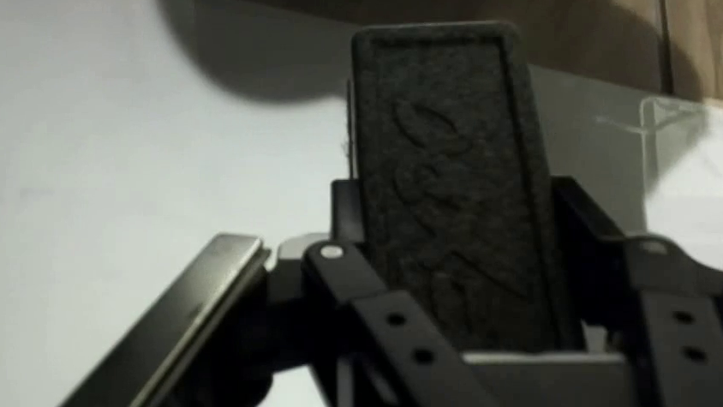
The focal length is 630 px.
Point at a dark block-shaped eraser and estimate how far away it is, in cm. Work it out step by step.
Location: (447, 127)
Opposite edges: (361, 210), (547, 173)
Span in the image = sqrt((547 - 361)^2 + (210 - 173)^2) = 190 px
Real span ≈ 4.9 cm
Depth = focal length * real span / span in the image = 630 * 4.9 / 190 = 16.2 cm
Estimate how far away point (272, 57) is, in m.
0.532
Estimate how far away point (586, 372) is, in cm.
9.3
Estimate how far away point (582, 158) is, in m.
0.448
